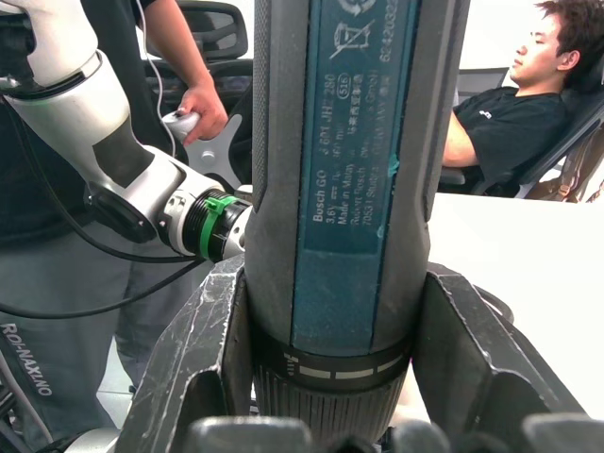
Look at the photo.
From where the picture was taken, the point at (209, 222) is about 27.9 cm away.
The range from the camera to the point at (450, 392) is 6.5 cm.
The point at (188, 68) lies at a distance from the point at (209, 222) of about 55.0 cm.
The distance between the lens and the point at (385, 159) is 5.9 cm.
